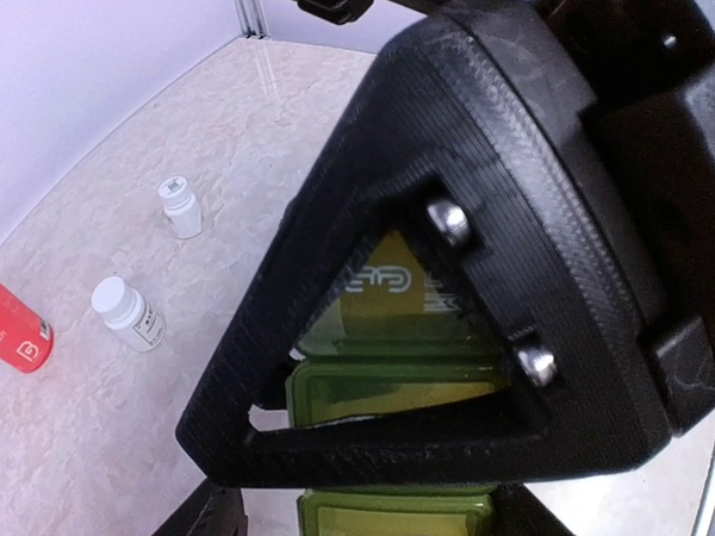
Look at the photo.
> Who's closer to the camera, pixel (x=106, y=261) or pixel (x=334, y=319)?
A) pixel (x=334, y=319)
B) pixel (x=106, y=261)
A)
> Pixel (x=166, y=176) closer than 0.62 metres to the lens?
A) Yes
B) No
A)
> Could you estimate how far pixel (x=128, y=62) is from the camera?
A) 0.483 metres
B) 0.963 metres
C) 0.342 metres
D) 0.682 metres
A)
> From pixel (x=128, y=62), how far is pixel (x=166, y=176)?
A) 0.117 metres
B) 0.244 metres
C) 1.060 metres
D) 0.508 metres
B)
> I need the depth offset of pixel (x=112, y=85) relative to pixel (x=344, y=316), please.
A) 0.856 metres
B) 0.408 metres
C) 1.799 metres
B)
